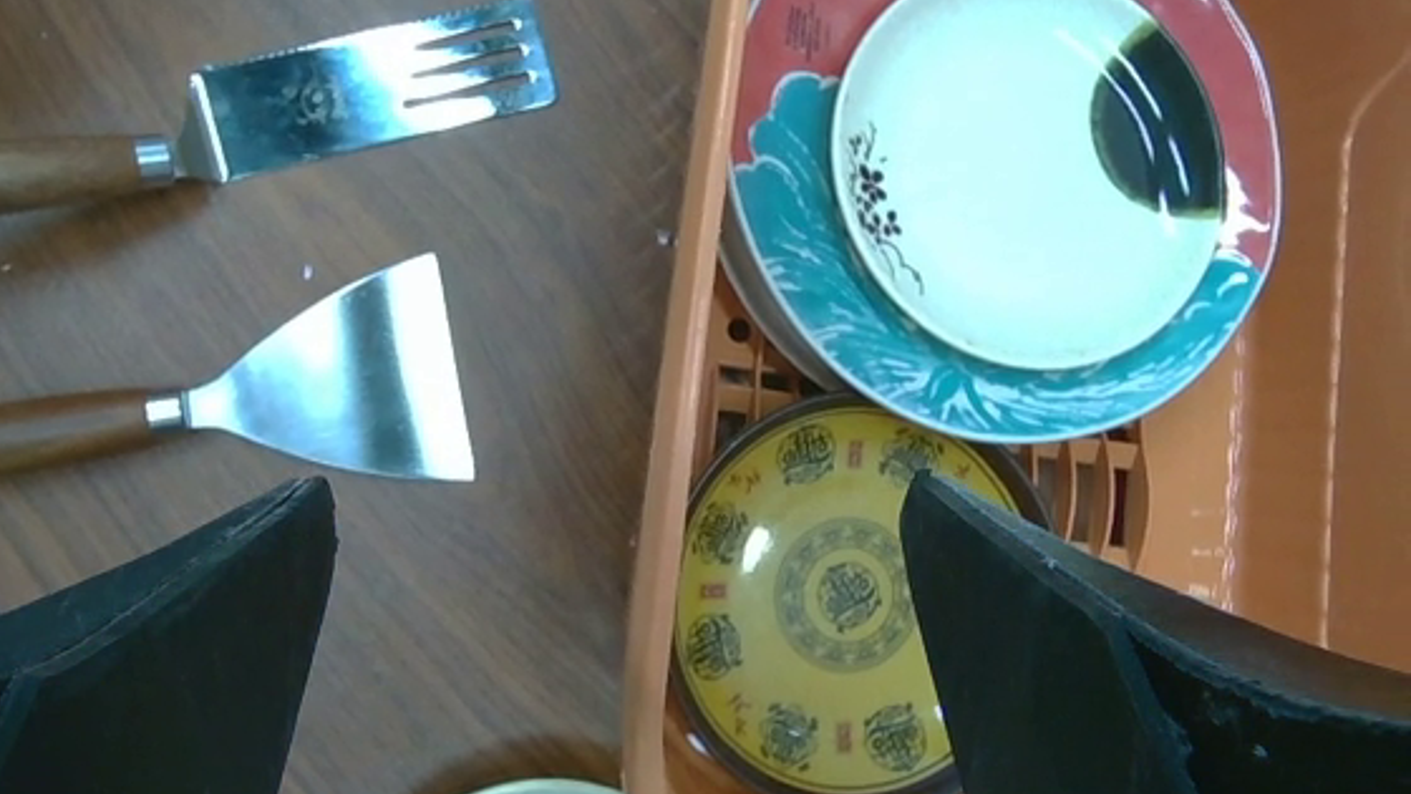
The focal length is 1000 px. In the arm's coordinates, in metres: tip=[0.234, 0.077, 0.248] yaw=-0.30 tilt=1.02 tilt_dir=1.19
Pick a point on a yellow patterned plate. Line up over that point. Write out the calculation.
Yellow patterned plate: at (802, 679)
Where the gripper would land: (544, 508)
Error right in the picture ≈ 0.091 m
Error up in the picture ≈ -0.061 m
Picture right, in the arm's axes = (cos(yaw), sin(yaw)) = (cos(-0.30), sin(-0.30)) = (0.955, -0.296)
Picture up, in the arm's axes = (-sin(yaw), cos(yaw)) = (0.296, 0.955)
Move = error right · picture right + error up · picture up = 0.091 · (0.955, -0.296) + (-0.061) · (0.296, 0.955) = (0.069, -0.085) m
Goal = tip + move = (0.234, 0.077) + (0.069, -0.085) = (0.303, -0.008) m
Length of the move = √(0.069² + (-0.085)²) = 0.109 m
Lined up already (within 0.02 m)? 0.109 ≥ 0.02, so no
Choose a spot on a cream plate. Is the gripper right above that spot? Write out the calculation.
Cream plate: at (1026, 142)
Where the gripper would land: (544, 508)
Error right in the picture ≈ 0.175 m
Error up in the picture ≈ 0.134 m
Picture right, in the arm's axes = (cos(yaw), sin(yaw)) = (cos(-0.30), sin(-0.30)) = (0.955, -0.296)
Picture up, in the arm's axes = (-sin(yaw), cos(yaw)) = (0.296, 0.955)
Move = error right · picture right + error up · picture up = 0.175 · (0.955, -0.296) + 0.134 · (0.296, 0.955) = (0.207, 0.076) m
Goal = tip + move = (0.234, 0.077) + (0.207, 0.076) = (0.441, 0.153) m
Length of the move = √(0.207² + 0.076²) = 0.221 m
Lined up (within 0.02 m)? 0.221 ≥ 0.02, so no
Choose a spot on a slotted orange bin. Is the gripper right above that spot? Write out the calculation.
Slotted orange bin: at (1251, 495)
Where the gripper would land: (544, 508)
Error right in the picture ≈ 0.276 m
Error up in the picture ≈ 0.004 m
Picture right, in the arm's axes = (cos(yaw), sin(yaw)) = (cos(-0.30), sin(-0.30)) = (0.955, -0.296)
Picture up, in the arm's axes = (-sin(yaw), cos(yaw)) = (0.296, 0.955)
Move = error right · picture right + error up · picture up = 0.276 · (0.955, -0.296) + 0.004 · (0.296, 0.955) = (0.265, -0.078) m
Goal = tip + move = (0.234, 0.077) + (0.265, -0.078) = (0.499, -0.001) m
Length of the move = √(0.265² + (-0.078)²) = 0.276 m
Lined up (within 0.02 m)? 0.276 ≥ 0.02, so no
